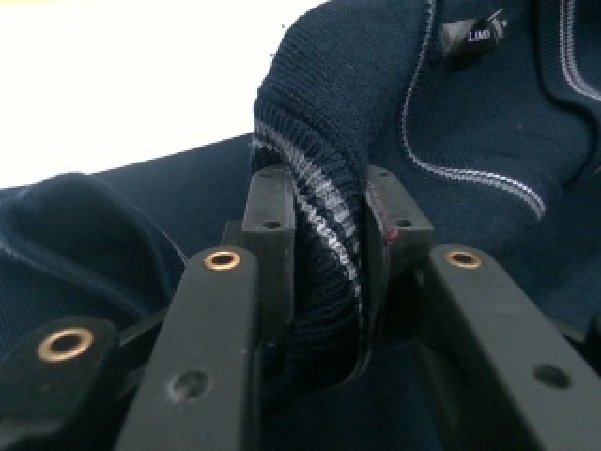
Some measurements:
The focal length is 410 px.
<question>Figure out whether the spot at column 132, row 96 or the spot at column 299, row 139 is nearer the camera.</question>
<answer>the spot at column 299, row 139</answer>
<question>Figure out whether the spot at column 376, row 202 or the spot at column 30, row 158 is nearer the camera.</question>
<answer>the spot at column 376, row 202</answer>
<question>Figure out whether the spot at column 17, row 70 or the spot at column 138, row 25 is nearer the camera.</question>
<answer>the spot at column 17, row 70</answer>
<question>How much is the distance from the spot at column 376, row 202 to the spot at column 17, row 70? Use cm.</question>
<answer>31.2 centimetres</answer>
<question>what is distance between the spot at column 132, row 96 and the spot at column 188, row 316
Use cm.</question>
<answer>26.9 centimetres</answer>
